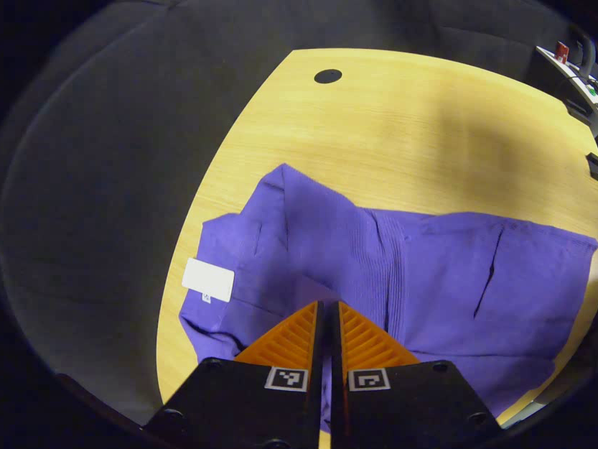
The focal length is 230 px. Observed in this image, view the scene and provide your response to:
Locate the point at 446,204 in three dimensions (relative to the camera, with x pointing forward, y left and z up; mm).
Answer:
(246, -185, 28)

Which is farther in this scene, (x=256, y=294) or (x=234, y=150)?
(x=234, y=150)

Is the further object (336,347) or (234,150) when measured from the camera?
(234,150)

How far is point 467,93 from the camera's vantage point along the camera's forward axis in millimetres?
271

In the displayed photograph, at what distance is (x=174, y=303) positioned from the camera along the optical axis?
0.335 meters

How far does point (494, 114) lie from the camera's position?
0.809 feet

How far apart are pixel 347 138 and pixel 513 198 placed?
0.881 ft

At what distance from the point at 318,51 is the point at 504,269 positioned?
23.73 inches

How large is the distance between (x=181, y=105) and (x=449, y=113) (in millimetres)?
414

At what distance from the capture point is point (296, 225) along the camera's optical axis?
267 millimetres

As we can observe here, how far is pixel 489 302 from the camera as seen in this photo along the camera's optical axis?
18.0cm

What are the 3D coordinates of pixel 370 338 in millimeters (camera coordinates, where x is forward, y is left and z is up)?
(98, -34, -65)

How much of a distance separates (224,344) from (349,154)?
35.2 centimetres

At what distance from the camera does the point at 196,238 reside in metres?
0.346

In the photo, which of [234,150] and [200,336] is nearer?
[200,336]

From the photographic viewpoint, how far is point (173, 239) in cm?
35.5

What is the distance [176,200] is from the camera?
13.27 inches
